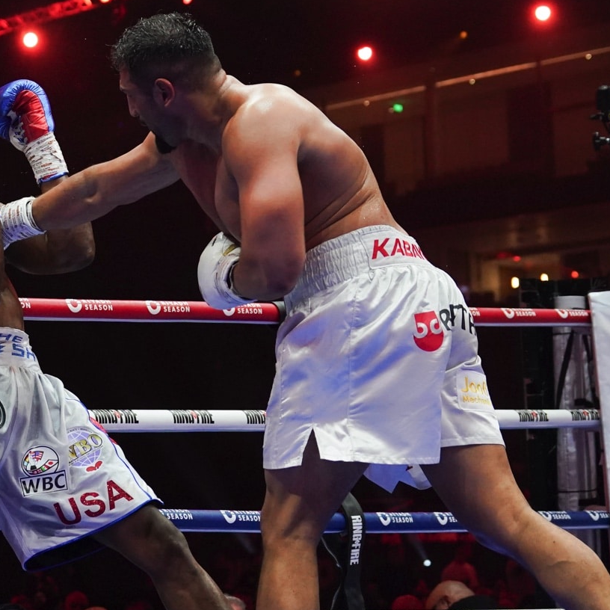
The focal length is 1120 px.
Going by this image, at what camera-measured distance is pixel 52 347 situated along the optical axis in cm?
956

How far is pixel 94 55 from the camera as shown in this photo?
30.8ft

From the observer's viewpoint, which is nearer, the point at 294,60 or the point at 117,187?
the point at 117,187

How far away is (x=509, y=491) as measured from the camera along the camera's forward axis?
179 centimetres

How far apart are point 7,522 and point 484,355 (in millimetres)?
7938

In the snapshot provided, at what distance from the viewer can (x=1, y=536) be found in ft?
29.6

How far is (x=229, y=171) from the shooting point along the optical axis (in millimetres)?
1795

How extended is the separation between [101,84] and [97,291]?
176cm

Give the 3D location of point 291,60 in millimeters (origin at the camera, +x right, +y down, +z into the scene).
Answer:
(-114, -2087, 9652)

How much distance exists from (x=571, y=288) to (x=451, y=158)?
23.8 ft

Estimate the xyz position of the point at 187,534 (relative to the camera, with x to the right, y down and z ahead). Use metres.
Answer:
(-0.90, 1.77, 8.50)

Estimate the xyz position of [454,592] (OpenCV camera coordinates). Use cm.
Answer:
(59, 114, 441)

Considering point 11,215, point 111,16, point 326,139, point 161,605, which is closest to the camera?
point 326,139

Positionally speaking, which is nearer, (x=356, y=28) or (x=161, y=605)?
(x=161, y=605)

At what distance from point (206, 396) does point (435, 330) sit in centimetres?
823

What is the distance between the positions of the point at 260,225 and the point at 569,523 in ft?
5.20

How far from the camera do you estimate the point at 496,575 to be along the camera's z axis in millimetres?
8768

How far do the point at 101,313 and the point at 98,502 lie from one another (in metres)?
0.53

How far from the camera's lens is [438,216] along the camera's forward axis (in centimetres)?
1013

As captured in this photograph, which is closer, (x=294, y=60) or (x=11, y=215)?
(x=11, y=215)

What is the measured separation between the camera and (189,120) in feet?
6.13

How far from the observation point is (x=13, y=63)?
9.24 meters

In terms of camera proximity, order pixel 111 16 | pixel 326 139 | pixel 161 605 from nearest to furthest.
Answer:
1. pixel 326 139
2. pixel 161 605
3. pixel 111 16
